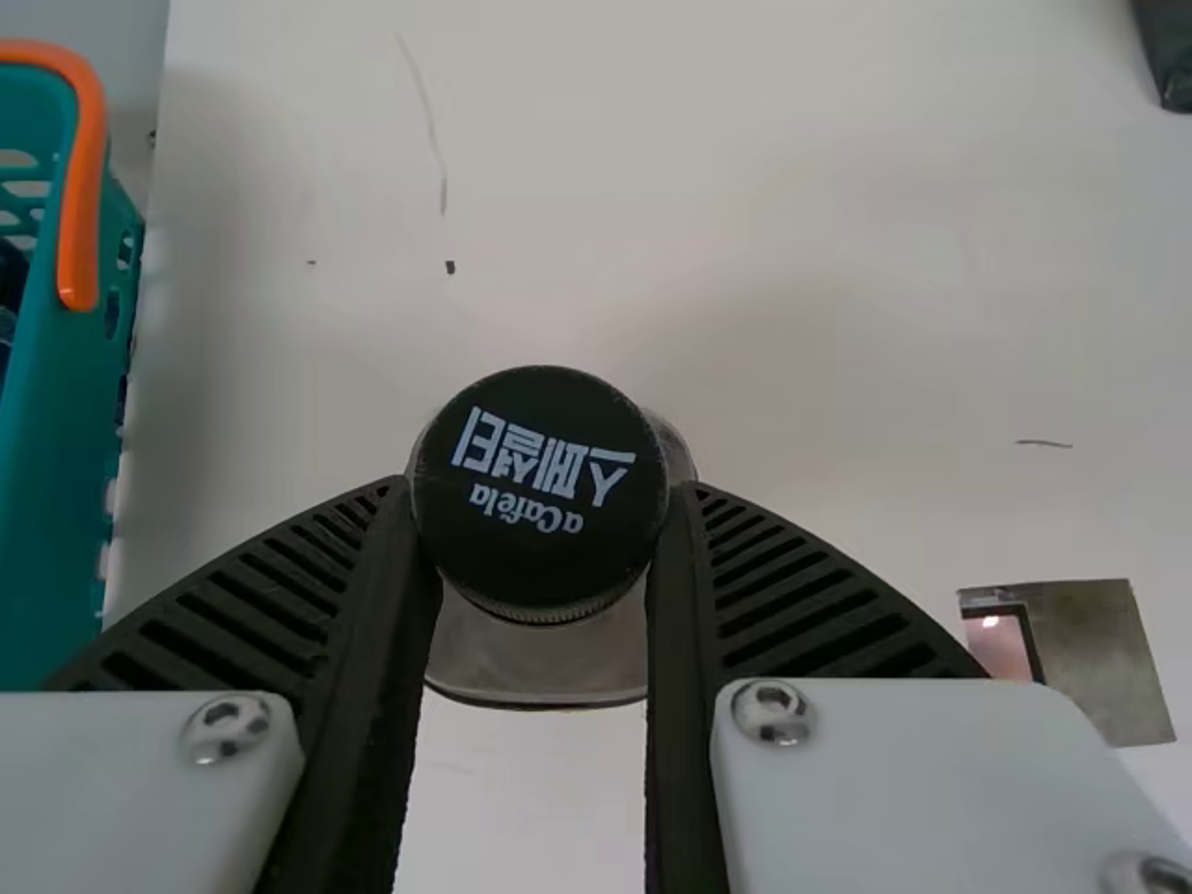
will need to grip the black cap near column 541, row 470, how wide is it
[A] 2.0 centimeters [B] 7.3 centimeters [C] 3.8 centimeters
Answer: C
